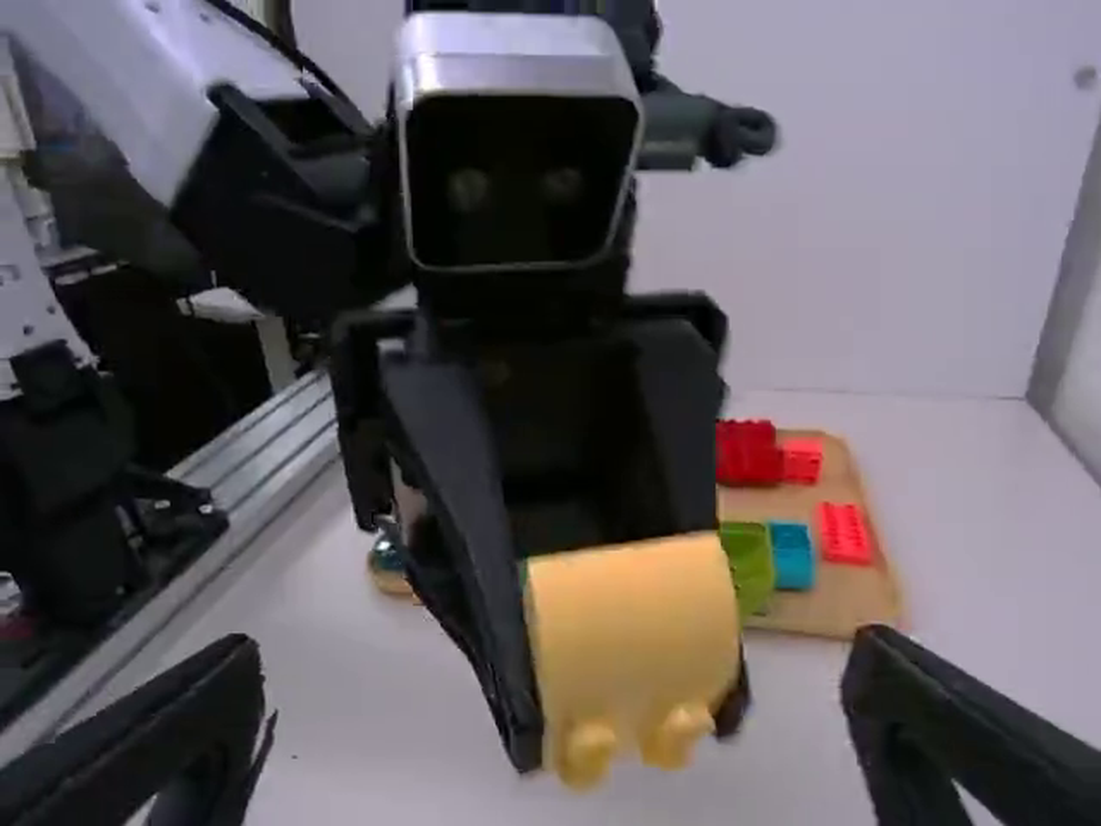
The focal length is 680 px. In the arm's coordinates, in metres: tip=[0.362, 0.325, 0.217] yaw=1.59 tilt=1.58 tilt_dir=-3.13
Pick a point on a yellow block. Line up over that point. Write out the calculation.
Yellow block: at (632, 623)
Where the gripper would land: (559, 706)
Error right in the image ≈ 0.011 m
Error up in the image ≈ 0.008 m
Image right, in the arm's axes = (cos(yaw), sin(yaw)) = (cos(1.59), sin(1.59)) = (-0.019, 1.000)
Image up, in the arm's axes = (-sin(yaw), cos(yaw)) = (-1.000, -0.019)
Move = error right × image right + error up × image up = 0.011 × (-0.019, 1.000) + 0.008 × (-1.000, -0.019) = (-0.008, 0.011) m
Target = tip + move = (0.362, 0.325) + (-0.008, 0.011) = (0.354, 0.336) m
Distance to move = √((-0.008)² + 0.011²) = 0.014 m
Already lined up (within 0.02 m)? 0.014 < 0.02, so yes
